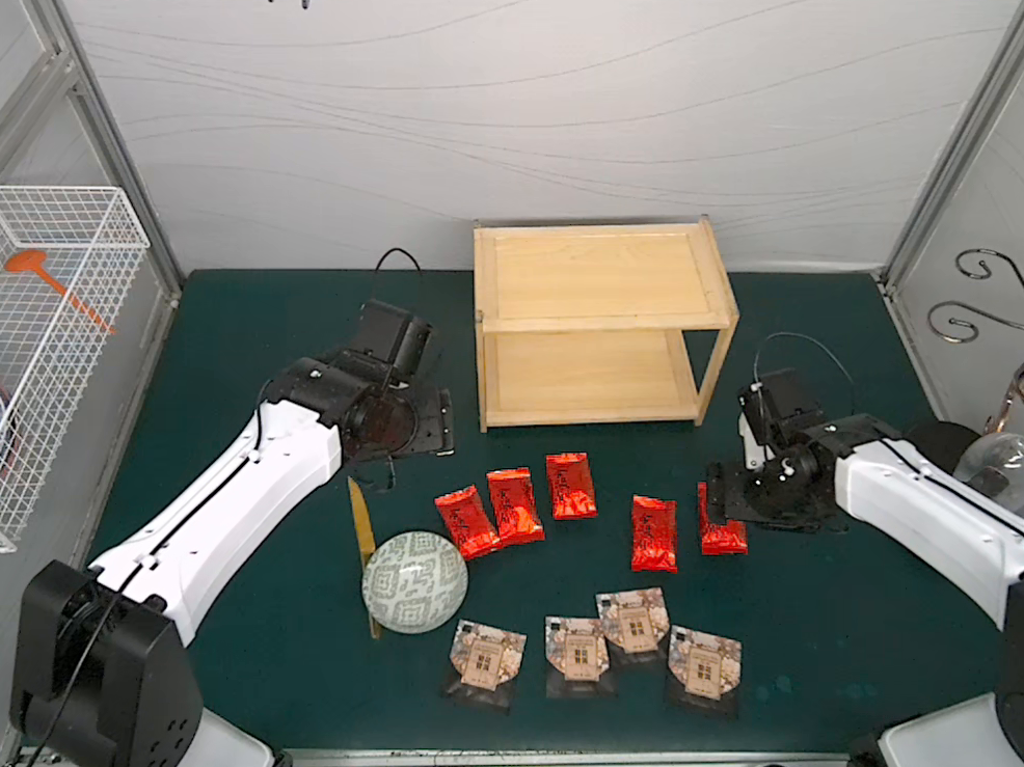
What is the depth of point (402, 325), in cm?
65.8
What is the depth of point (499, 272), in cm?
95.6
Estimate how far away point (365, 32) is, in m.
0.942
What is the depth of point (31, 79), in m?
0.902
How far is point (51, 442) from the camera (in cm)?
64.8
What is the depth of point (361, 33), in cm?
94.7
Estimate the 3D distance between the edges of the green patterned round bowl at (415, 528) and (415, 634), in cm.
11.8
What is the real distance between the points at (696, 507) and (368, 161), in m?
0.656
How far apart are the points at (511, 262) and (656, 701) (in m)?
0.536
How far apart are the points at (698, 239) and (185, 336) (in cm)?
79.6
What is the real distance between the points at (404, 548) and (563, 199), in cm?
58.7
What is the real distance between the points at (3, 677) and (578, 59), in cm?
99.0
